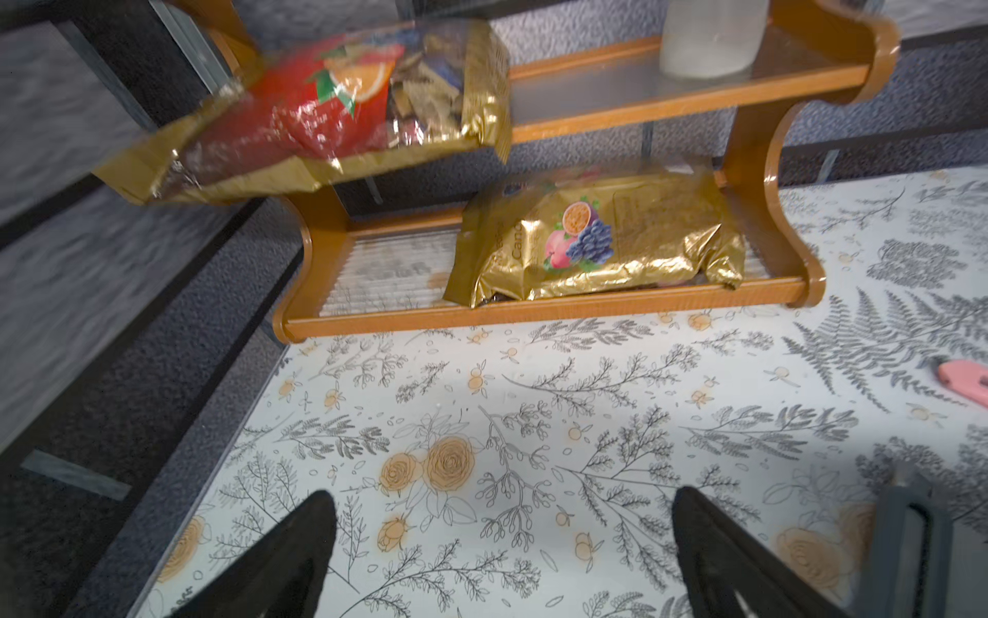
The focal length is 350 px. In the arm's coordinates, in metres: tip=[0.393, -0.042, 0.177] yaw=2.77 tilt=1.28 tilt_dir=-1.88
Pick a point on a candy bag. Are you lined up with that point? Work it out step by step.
Candy bag: pixel (619, 226)
Spot straight below the gripper: (550, 601)
Error right in the picture ~ 0.092 m
Error up in the picture ~ 0.238 m
Picture right, in the arm's axes = (cos(yaw), sin(yaw)) = (cos(2.77), sin(2.77)) = (-0.932, 0.363)
Picture up, in the arm's axes = (-sin(yaw), cos(yaw)) = (-0.363, -0.932)
Move = error right * picture right + error up * picture up = 0.092 * (-0.932, 0.363) + 0.238 * (-0.363, -0.932) = (-0.172, -0.188) m
Target = tip + move = (0.393, -0.042) + (-0.172, -0.188) = (0.221, -0.230) m
Distance to move = sqrt((-0.172)**2 + (-0.188)**2) = 0.255 m
Lined up (within 0.02 m)? 0.255 >= 0.02, so no
